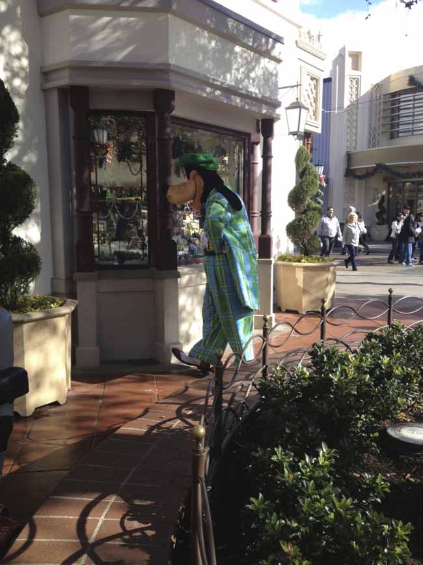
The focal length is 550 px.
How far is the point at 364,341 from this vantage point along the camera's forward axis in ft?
13.9

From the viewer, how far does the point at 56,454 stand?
3.52 metres

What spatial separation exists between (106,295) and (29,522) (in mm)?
3256

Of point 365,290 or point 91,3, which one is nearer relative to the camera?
point 91,3

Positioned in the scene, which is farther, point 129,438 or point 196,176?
point 196,176

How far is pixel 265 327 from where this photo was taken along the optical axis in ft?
12.3

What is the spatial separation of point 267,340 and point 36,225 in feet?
9.51

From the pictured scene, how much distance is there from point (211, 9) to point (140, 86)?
1221 millimetres

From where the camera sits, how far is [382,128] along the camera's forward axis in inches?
1121

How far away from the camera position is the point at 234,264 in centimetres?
432

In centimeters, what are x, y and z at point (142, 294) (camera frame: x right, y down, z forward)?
(-70, 13, 563)

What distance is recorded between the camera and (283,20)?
8.40 metres

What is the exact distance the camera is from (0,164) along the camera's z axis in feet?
13.3

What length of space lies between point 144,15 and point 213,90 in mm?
1027

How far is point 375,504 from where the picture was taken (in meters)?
2.77

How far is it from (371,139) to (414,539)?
93.3 ft

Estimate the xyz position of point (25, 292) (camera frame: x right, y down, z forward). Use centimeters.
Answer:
(-148, 8, 436)

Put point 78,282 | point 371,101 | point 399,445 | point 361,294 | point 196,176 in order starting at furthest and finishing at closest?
point 371,101 → point 361,294 → point 78,282 → point 196,176 → point 399,445

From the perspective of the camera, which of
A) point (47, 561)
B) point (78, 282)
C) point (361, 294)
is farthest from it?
point (361, 294)

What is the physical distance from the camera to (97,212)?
5754mm

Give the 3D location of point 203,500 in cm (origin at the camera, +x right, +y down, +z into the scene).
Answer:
(-3, 68, 171)

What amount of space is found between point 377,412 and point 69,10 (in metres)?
4.44
